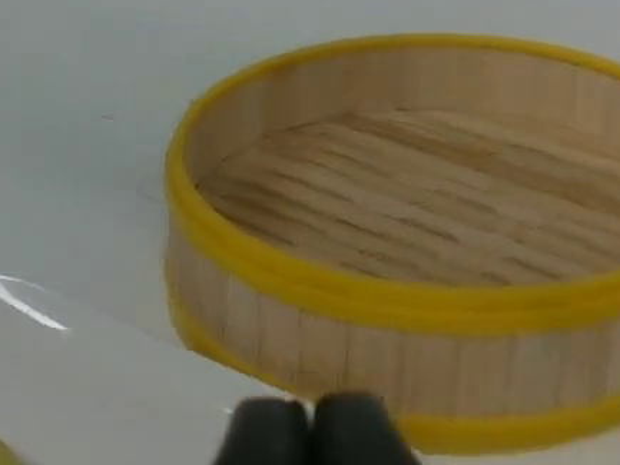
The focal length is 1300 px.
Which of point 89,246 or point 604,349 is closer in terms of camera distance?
point 604,349

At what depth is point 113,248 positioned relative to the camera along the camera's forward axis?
56.1 cm

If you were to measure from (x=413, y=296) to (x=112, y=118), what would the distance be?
0.977 ft

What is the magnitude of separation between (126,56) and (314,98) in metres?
0.193

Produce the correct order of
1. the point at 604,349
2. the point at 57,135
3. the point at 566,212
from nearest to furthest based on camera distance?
the point at 604,349, the point at 566,212, the point at 57,135

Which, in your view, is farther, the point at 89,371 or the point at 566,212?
the point at 566,212

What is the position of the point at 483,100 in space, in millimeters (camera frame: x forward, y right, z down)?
(607, 81, -62)

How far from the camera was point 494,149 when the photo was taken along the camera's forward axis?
58.9cm

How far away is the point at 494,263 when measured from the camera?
48.8 centimetres

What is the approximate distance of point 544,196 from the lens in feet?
1.820

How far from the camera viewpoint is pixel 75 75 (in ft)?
2.360

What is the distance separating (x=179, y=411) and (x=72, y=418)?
3.8 cm

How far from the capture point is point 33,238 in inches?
22.37

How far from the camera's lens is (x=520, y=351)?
1.415 ft

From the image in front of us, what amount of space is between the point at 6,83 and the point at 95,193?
0.142 meters

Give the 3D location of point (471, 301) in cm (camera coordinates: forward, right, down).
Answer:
(41.9, 5.2, 2.2)

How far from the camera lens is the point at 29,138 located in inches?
25.67

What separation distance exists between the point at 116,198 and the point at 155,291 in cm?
8.2

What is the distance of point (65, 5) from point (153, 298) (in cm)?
34.6

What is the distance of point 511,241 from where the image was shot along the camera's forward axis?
0.510 meters

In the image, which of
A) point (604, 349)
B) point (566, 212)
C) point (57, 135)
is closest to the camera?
point (604, 349)

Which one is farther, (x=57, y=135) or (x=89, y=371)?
(x=57, y=135)

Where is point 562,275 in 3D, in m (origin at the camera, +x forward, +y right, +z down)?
(0.475, 0.091, 0.015)
